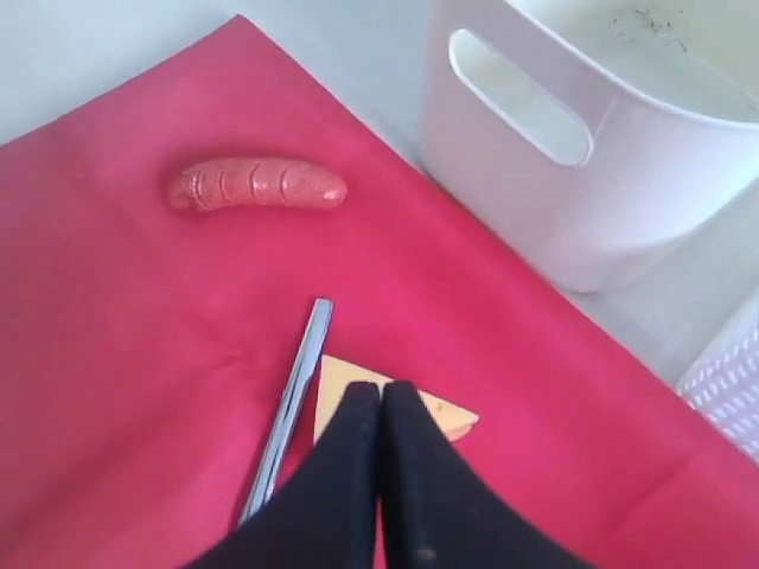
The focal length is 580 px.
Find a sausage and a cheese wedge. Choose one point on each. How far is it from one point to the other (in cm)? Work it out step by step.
Sausage: pixel (225, 183), depth ≈ 30.7 cm
Cheese wedge: pixel (454, 420), depth ≈ 24.3 cm
Gap across the image ≈ 15.4 cm
Depth gap = 30.7 - 24.3 = 6.4 cm
Total distance = √(gap across the image² + depth gap²) = √(15.4² + 6.4²) = 16.7 cm
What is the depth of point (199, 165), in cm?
31.4
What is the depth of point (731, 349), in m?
0.239
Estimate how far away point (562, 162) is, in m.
0.239
